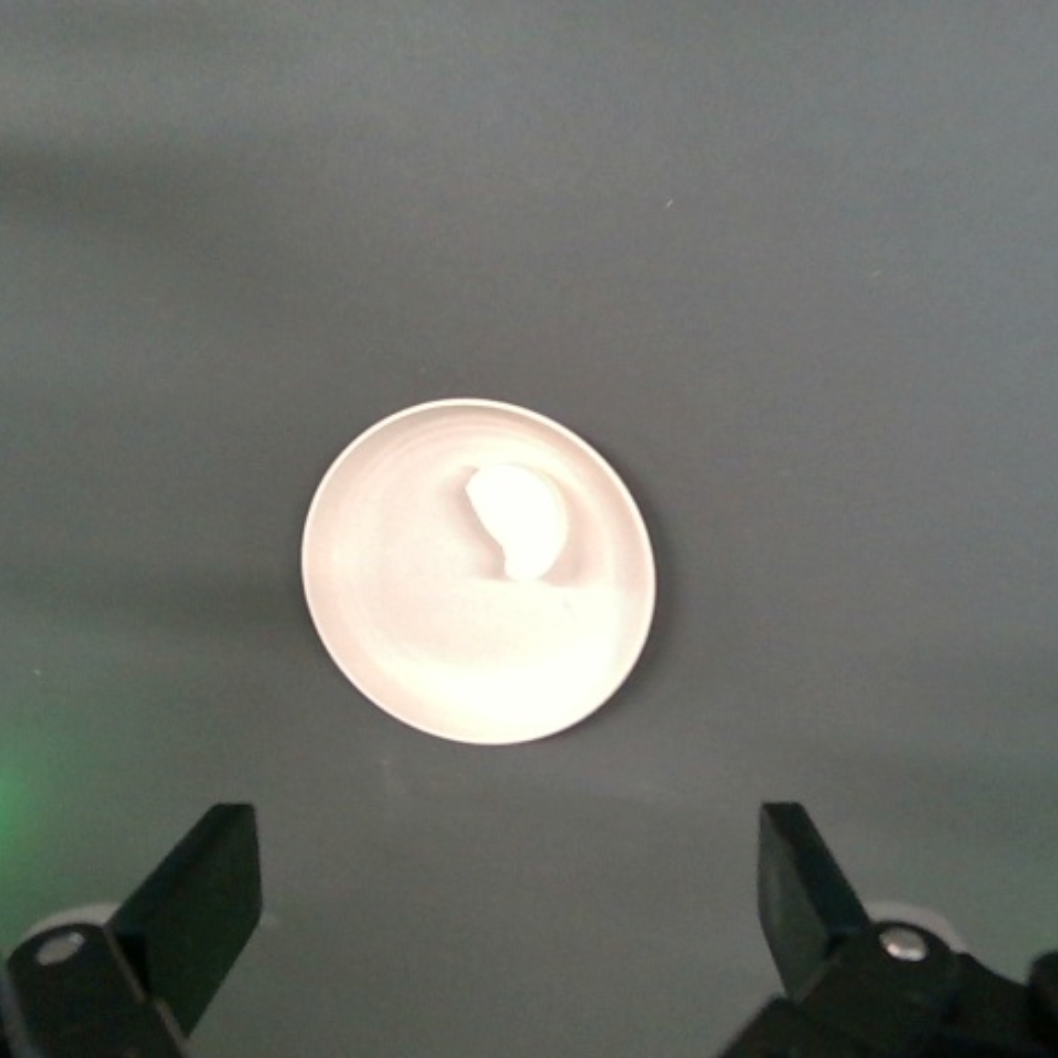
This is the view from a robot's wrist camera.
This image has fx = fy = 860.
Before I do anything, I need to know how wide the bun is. 4.5 cm
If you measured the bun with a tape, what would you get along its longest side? 6.3 cm
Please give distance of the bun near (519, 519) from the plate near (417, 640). 11.0 cm
